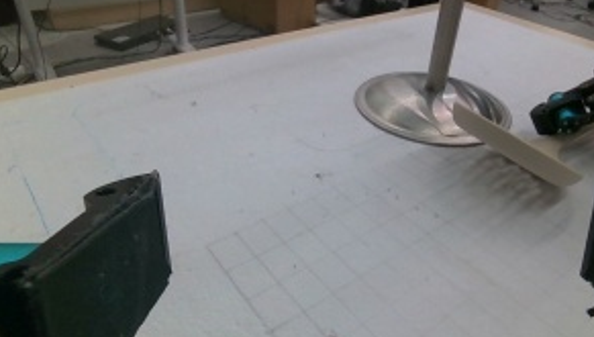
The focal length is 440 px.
Next, the distance between the surface at (480, 293) and the surface at (11, 103).
(1) 15 cm
(2) 25 cm
(3) 42 cm
Answer: (3)
Need depth of the surface at (58, 41) from the camera.
(1) 41 cm
(2) 72 cm
(3) 220 cm
(4) 125 cm
Answer: (3)
i need the depth for the surface at (21, 221)
(1) 28 cm
(2) 48 cm
(3) 139 cm
(4) 81 cm
Answer: (1)
With the surface at (229, 329) as zero, what's the depth of the surface at (11, 103)?
(1) 28 cm
(2) 19 cm
(3) 39 cm
(4) 56 cm
Answer: (2)
How far from the camera would you say the surface at (480, 293) is?
(1) 7 cm
(2) 24 cm
(3) 13 cm
Answer: (2)
